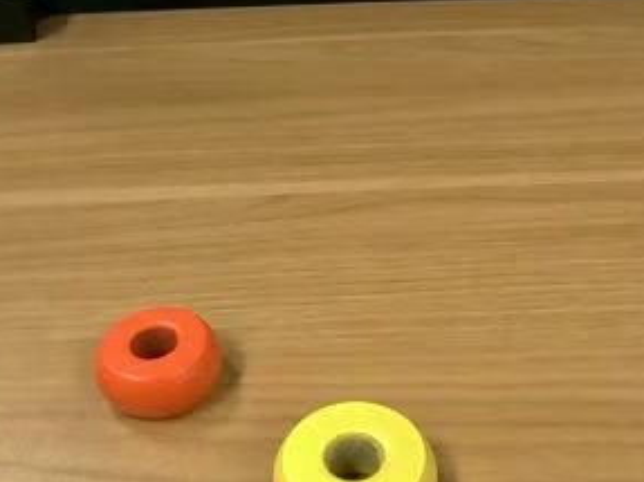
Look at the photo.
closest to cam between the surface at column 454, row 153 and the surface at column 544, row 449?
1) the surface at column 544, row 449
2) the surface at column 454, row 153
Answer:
1) the surface at column 544, row 449
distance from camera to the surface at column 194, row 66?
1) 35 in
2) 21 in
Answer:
2) 21 in
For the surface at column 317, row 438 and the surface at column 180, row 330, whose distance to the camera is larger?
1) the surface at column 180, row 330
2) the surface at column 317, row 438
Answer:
1) the surface at column 180, row 330
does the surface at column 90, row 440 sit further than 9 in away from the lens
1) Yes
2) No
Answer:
1) Yes
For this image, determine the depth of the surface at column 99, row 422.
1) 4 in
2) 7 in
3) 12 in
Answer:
3) 12 in
